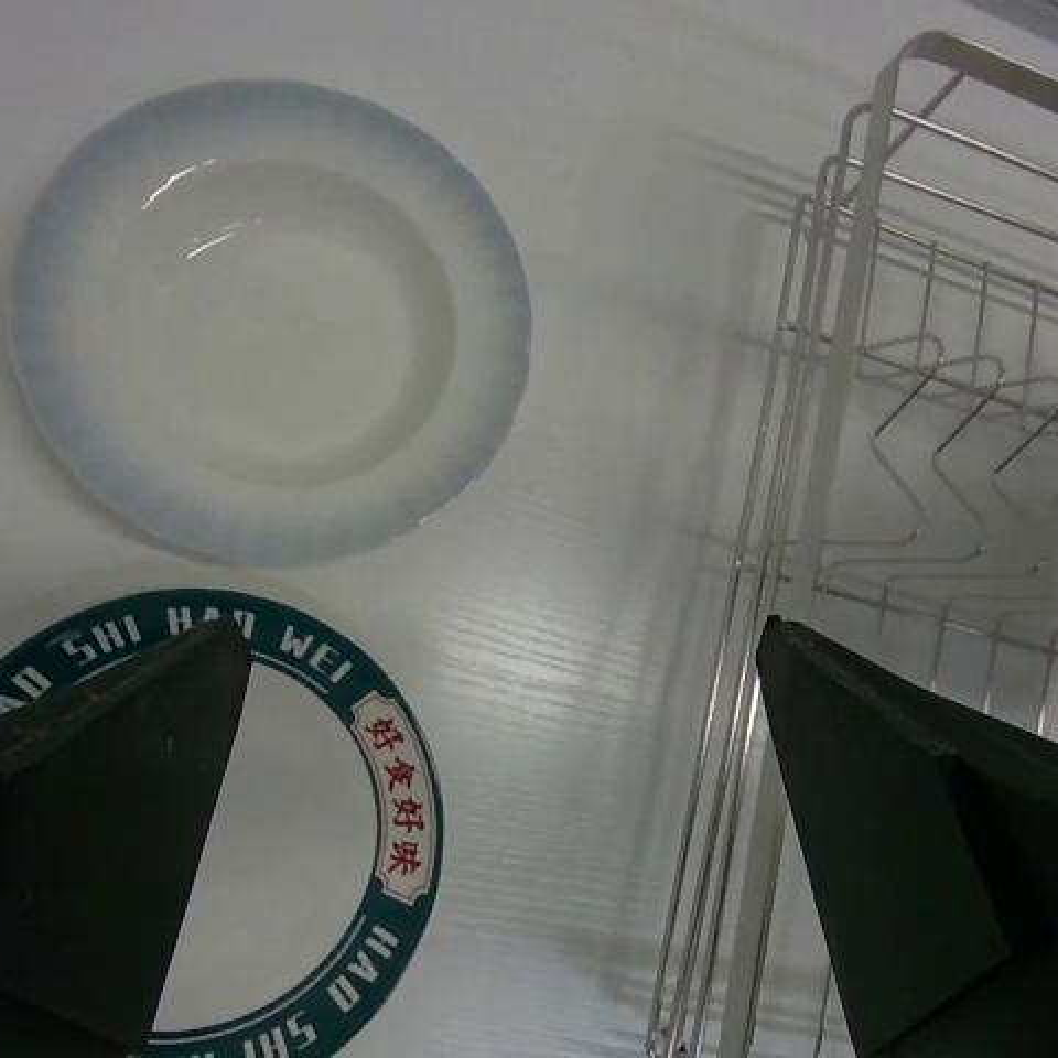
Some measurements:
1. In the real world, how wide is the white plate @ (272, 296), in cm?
~18.6 centimeters
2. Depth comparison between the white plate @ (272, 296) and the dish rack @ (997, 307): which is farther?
the dish rack
